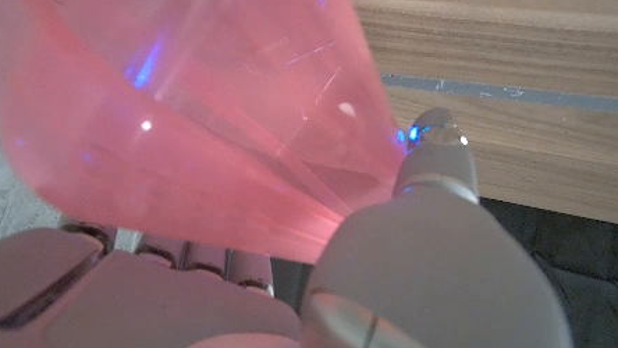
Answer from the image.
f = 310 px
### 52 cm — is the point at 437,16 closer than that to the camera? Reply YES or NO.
YES

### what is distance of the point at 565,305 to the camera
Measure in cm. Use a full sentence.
The point at 565,305 sits 58.5 cm from the camera.

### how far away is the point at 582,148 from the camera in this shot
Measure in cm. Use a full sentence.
The point at 582,148 sits 36.5 cm from the camera.

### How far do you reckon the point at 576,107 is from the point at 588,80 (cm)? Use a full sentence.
The distance from the point at 576,107 to the point at 588,80 is 3.9 cm.

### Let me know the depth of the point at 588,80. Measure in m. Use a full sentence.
The distance from the camera to the point at 588,80 is 0.280 m.

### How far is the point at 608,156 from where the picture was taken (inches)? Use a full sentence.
The range from the camera to the point at 608,156 is 14.5 in.

